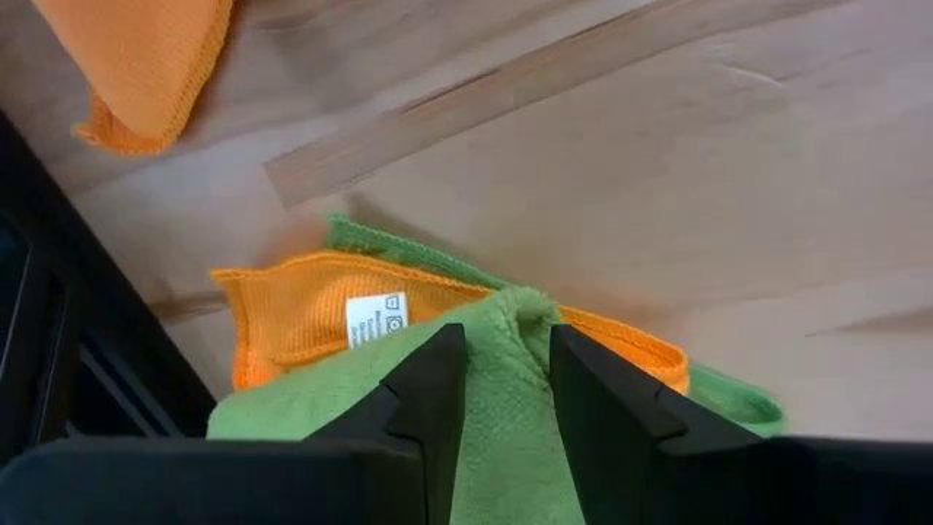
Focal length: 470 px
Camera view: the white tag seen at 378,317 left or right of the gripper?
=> Left.
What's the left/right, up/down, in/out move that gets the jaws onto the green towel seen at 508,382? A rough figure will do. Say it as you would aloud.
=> Left two millimetres, down five millimetres, back six millimetres.
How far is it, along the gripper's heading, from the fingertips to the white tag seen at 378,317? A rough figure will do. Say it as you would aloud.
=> Forty-three millimetres.
